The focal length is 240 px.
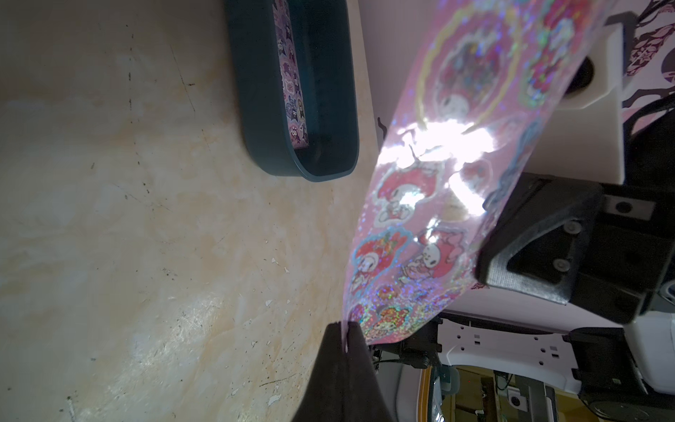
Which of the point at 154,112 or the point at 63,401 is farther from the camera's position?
the point at 154,112

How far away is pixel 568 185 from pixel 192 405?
298 millimetres

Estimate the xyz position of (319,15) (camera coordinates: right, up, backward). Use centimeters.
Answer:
(-2.4, 25.0, -31.5)

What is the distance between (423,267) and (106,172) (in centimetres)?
19.2

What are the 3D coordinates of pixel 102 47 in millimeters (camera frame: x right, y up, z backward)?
(-144, 94, -144)

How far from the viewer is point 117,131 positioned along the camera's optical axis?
0.496ft

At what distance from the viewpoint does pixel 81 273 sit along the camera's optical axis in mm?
139

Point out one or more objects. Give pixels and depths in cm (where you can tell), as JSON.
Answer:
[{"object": "dark teal storage box", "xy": [262, 108], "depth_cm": 21.1}, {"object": "sheet", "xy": [438, 183]}]

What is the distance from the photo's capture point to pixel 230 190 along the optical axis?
22.6 cm

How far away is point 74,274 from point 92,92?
10.0cm

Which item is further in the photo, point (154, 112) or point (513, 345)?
point (513, 345)

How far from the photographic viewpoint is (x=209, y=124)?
206 millimetres

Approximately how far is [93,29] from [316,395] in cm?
21.7

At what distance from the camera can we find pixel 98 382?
0.482ft

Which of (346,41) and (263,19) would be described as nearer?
(263,19)

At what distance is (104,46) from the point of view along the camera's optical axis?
0.475ft

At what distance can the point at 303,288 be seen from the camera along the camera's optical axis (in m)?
0.331

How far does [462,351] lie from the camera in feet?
1.360
